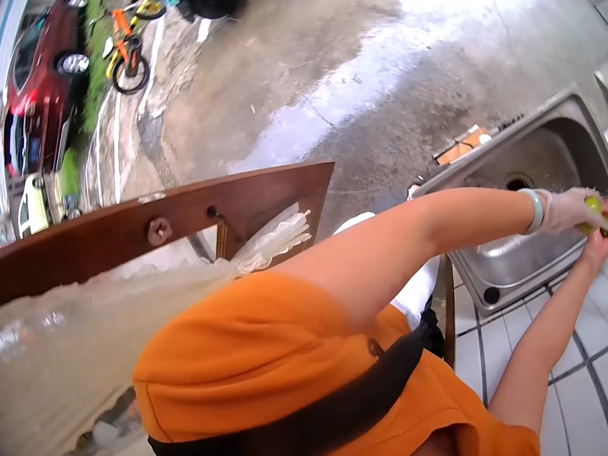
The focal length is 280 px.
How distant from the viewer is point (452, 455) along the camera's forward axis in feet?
0.411

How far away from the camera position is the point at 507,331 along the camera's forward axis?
421 mm

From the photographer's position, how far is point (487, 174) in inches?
23.31

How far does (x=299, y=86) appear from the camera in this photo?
135.7 centimetres

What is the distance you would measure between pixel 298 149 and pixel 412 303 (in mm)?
1139

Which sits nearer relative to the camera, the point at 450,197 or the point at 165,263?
the point at 450,197

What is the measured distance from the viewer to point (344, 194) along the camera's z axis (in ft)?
4.640

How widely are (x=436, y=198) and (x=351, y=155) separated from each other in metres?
1.130

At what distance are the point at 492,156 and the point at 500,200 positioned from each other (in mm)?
451

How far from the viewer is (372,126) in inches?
48.25

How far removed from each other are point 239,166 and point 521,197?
64.36 inches

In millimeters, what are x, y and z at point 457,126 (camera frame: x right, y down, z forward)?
(701, -477, 1068)

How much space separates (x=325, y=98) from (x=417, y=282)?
3.578ft

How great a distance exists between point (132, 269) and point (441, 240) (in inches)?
19.08

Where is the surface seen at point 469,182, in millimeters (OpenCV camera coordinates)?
(423, -120, 604)

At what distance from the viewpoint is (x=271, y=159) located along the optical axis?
1540 millimetres

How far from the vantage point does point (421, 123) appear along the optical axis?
1.112m

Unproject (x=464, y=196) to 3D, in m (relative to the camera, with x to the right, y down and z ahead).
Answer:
(0.161, -0.033, 0.243)

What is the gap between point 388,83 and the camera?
1127 millimetres
